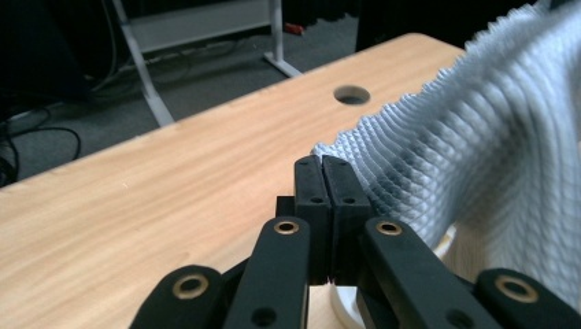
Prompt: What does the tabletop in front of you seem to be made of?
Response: The tabletop seems to be made of light-coloured wood.

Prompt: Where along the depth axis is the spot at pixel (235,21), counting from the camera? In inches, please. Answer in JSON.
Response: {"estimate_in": 59.8}

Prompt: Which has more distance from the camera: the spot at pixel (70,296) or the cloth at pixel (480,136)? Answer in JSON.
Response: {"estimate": "spot at pixel (70,296)"}

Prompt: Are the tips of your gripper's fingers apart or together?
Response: Together

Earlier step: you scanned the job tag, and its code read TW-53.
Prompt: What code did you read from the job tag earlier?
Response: The code on the job tag was TW-53.

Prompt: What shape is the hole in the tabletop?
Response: The hole in the tabletop is round.

